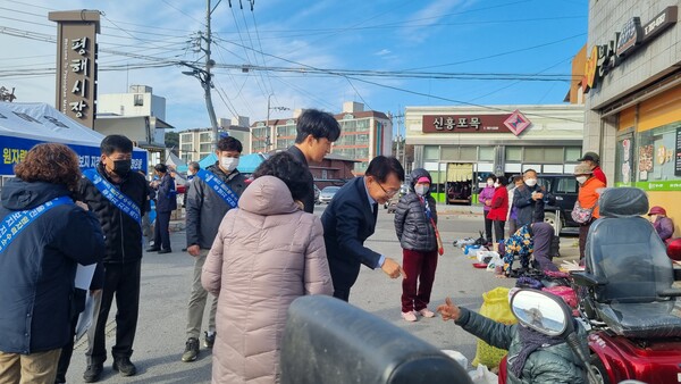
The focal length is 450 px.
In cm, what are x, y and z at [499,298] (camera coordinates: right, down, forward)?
(137, 91, 385)

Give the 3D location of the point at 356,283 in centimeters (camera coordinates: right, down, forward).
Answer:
(26, 143, 702)

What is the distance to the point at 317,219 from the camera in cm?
213

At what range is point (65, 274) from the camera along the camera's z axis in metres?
2.43

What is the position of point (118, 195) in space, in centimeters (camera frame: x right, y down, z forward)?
(-175, 3, 354)

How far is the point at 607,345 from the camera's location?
281 centimetres

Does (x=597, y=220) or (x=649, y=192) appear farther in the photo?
(x=649, y=192)

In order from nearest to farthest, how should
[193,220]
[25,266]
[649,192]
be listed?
[25,266] → [193,220] → [649,192]

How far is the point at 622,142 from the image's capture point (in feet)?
36.7

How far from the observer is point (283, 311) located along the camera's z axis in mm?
2020

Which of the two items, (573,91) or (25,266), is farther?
(573,91)

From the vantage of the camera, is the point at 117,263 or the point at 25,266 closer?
the point at 25,266

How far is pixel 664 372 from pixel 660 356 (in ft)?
0.35

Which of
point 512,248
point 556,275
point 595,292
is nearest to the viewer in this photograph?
point 595,292

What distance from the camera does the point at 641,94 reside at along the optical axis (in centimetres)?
935

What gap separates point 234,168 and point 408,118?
71.6 ft

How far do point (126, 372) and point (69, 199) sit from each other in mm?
1858

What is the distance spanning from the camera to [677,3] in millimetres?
7418

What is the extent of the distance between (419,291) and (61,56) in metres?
12.3

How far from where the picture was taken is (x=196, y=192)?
4.12m

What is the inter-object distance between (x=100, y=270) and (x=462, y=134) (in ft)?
78.2

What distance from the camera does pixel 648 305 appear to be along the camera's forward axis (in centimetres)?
323

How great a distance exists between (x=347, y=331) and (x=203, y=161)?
14184 mm
